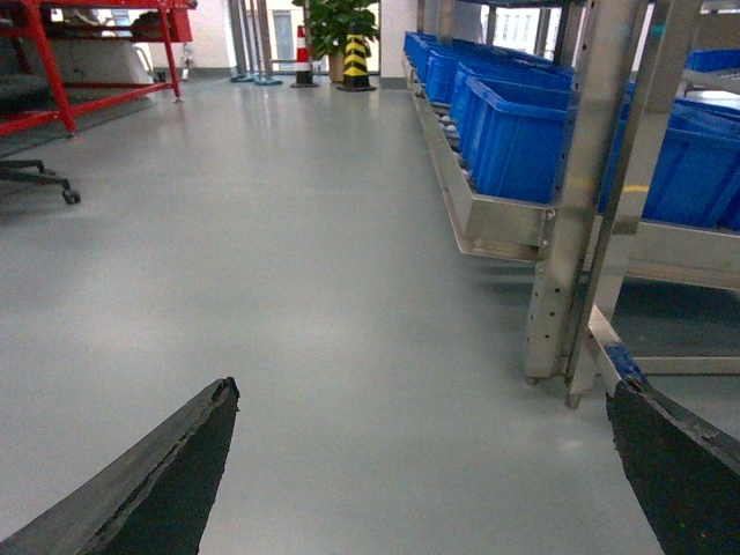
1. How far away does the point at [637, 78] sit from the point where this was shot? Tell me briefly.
Depth: 628 millimetres.
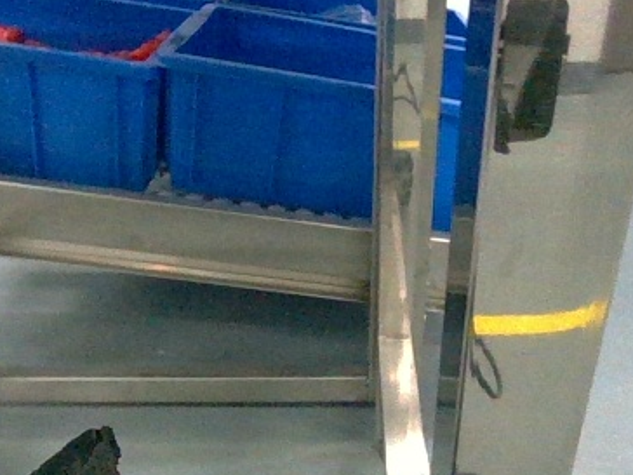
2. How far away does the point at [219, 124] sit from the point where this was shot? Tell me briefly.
Depth: 852 millimetres.
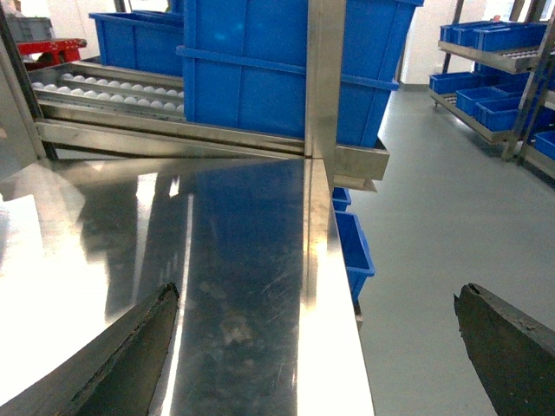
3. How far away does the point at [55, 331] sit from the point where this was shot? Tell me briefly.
Depth: 342 millimetres.
